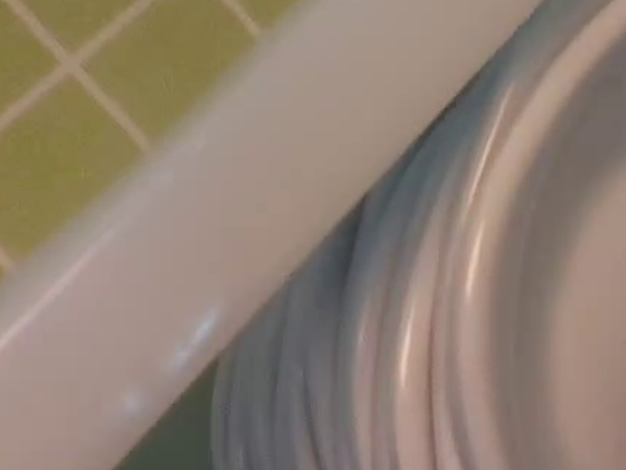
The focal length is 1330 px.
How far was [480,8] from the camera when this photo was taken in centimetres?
16.0

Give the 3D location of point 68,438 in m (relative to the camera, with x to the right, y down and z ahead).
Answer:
(-0.024, 0.020, 0.133)

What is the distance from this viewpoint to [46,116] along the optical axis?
0.931ft

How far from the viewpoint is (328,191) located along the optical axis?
0.15 metres

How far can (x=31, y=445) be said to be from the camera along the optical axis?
132 mm

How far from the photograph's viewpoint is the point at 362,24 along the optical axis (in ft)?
0.50

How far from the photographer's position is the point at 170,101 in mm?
295

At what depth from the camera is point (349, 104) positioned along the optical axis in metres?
0.15

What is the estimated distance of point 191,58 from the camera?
0.30 meters

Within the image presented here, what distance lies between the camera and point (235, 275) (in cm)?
14.2

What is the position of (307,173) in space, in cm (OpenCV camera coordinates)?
(-0.1, -0.7, 14.7)
